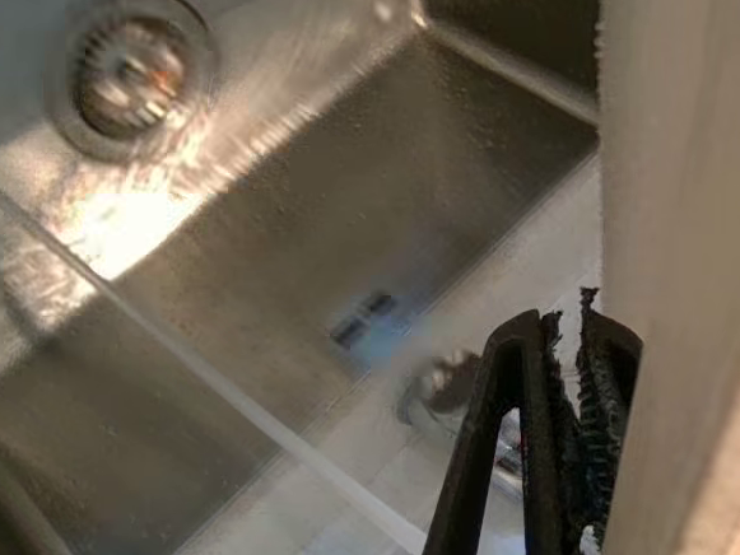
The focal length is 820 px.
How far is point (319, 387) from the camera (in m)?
0.544
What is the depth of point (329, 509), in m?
0.574
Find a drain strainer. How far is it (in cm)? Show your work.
Position in the image: (133, 71)
Endpoints: (70, 140), (190, 6)
Size in pixels = √((190 − 70)² + (140 − 6)²) = 180 px
Actual size ≈ 11.6 cm
Depth = focal length × actual size / size in pixels = 820 × 11.6 / 180 = 52.8 cm
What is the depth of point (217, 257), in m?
0.595
